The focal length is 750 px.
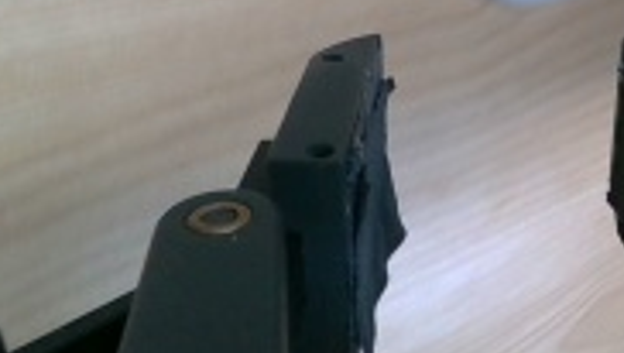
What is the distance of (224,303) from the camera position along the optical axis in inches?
2.55

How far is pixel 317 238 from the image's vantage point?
8.2cm

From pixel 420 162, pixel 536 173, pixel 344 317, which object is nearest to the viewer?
pixel 344 317

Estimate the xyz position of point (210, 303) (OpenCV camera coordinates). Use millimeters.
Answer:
(-8, 10, 65)

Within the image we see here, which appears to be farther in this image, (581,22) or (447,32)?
(581,22)

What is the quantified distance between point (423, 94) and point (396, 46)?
1.8 cm

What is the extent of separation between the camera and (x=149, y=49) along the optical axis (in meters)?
0.187

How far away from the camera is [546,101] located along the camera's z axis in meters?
0.243

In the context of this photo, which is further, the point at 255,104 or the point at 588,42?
the point at 588,42

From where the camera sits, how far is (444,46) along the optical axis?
221mm

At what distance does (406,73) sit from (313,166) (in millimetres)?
145

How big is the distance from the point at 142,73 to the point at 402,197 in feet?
0.278

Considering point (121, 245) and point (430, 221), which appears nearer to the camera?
point (121, 245)

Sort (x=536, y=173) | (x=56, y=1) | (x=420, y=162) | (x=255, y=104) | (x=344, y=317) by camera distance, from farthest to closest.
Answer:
(x=536, y=173), (x=420, y=162), (x=255, y=104), (x=56, y=1), (x=344, y=317)

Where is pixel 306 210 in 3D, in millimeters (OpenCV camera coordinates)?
(0, 3, 81)

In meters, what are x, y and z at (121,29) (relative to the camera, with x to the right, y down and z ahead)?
(-0.045, -0.036, 0.183)

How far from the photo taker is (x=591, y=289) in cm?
26.9

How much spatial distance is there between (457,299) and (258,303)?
189mm

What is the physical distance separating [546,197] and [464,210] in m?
0.035

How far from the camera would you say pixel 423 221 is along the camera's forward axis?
23.1cm

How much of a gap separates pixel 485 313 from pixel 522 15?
10.0 cm

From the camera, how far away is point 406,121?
0.727ft

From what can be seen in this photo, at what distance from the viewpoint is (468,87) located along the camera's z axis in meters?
0.228
